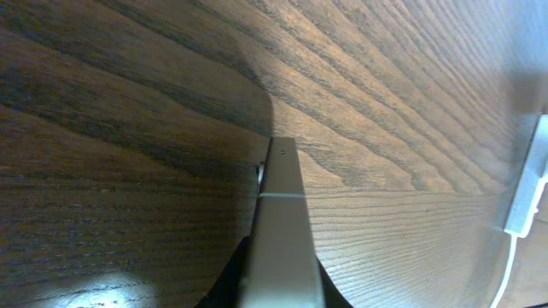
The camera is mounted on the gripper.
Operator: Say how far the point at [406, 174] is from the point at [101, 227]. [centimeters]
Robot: 17.8
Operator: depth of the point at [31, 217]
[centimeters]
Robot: 6.6
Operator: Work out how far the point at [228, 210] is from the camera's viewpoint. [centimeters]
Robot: 10.2
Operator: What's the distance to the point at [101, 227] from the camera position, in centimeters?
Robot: 7.6
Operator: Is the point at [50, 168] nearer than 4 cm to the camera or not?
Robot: no
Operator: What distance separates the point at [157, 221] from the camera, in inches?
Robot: 3.4
